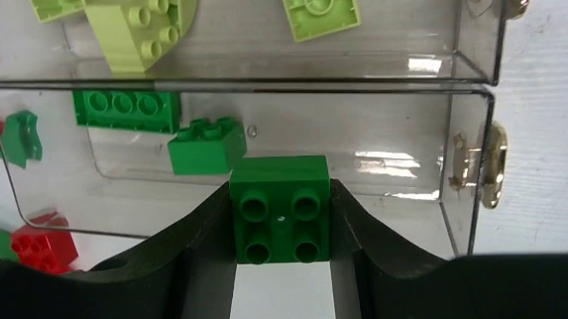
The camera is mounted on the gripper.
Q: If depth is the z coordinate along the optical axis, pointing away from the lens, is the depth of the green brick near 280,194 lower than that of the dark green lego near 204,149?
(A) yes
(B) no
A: A
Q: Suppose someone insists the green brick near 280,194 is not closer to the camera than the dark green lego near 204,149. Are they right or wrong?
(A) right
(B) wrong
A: B
